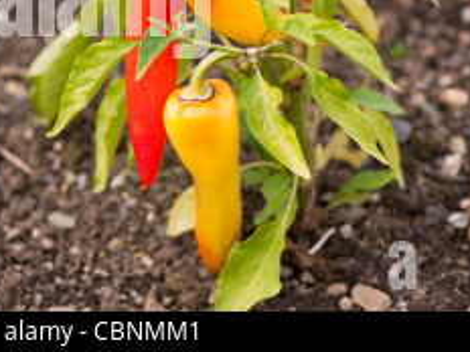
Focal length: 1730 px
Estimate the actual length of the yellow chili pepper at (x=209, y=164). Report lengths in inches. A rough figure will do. approximately 4 in
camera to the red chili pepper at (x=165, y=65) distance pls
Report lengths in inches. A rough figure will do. approximately 35 in
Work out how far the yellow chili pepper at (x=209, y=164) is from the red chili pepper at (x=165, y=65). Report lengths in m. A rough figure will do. approximately 0.06 m
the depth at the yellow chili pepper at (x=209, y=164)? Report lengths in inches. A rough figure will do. approximately 35 in
